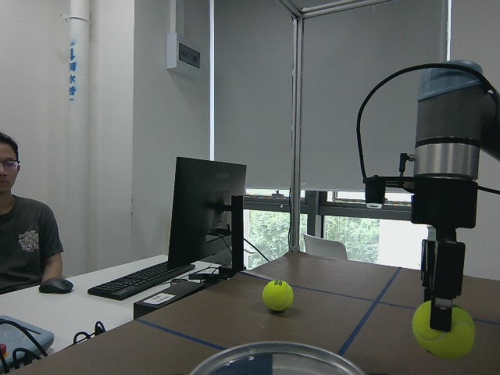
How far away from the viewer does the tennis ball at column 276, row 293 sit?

Around 78.5 cm.

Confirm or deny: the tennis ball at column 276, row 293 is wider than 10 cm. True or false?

False.

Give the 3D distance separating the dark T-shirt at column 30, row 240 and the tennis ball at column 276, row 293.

Approximately 129.4 cm.

